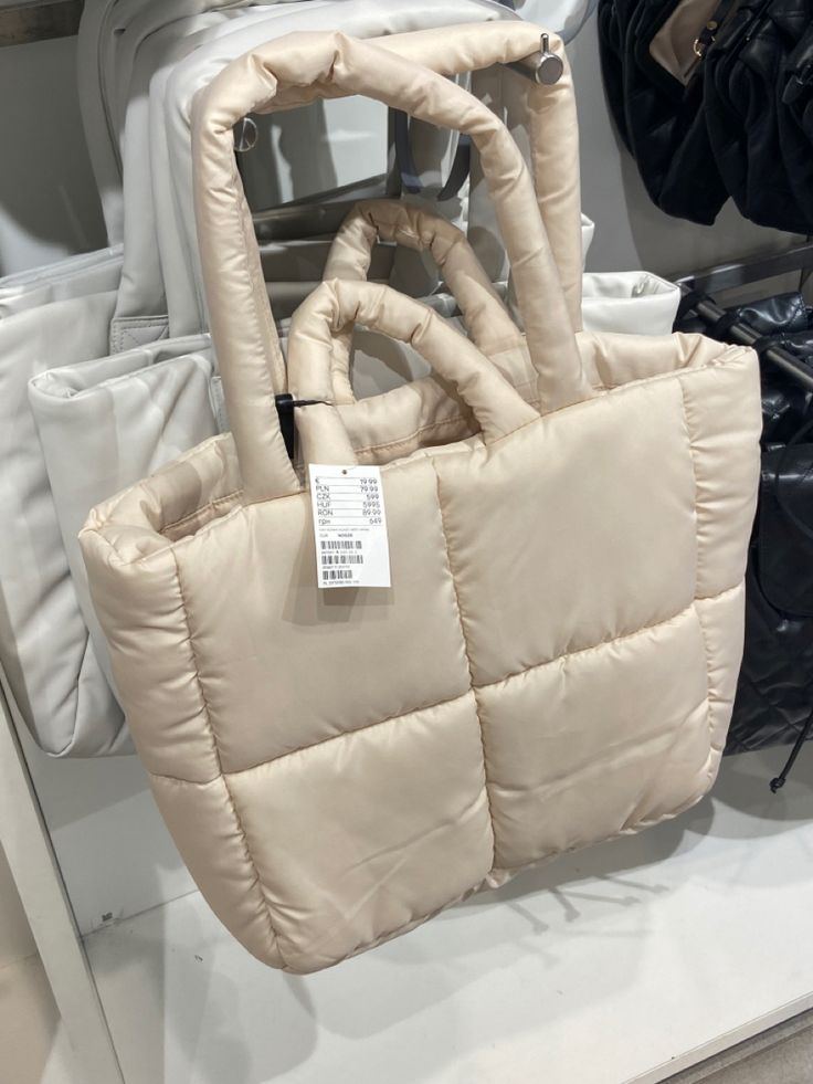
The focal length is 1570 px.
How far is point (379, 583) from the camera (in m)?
0.968
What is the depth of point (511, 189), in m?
0.978
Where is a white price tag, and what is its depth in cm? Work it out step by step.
Location: (349, 526)
Edge pixels: (340, 466), (358, 586)
Span in the image = sqrt((358 - 340)^2 + (586 - 466)^2) = 121 px
Actual span ≈ 7.3 cm
Distance = focal length * actual span / span in the image = 1570 * 7.3 / 121 = 94.7 cm
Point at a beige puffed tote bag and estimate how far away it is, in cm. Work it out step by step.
Location: (486, 561)
Edge pixels: (367, 946), (499, 24)
Span in the image = sqrt((499 - 367)^2 + (946 - 24)^2) = 931 px
Actual span ≈ 60.2 cm
Distance = focal length * actual span / span in the image = 1570 * 60.2 / 931 = 101.5 cm
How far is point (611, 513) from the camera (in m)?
1.040
